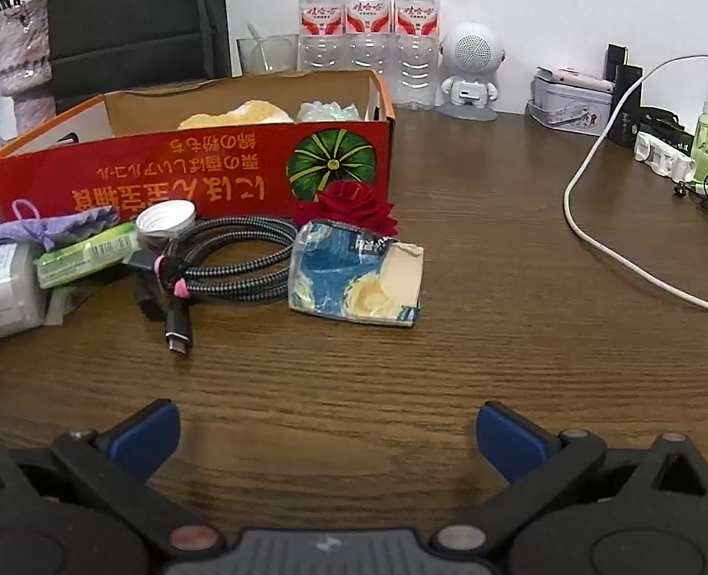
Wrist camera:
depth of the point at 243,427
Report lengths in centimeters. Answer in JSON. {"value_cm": 17.0}
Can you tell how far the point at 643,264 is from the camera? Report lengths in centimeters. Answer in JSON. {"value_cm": 27.4}
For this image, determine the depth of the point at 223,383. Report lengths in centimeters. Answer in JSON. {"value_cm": 18.9}
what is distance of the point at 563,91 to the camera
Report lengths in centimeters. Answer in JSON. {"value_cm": 52.2}
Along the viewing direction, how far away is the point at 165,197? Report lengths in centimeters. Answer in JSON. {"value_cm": 29.8}
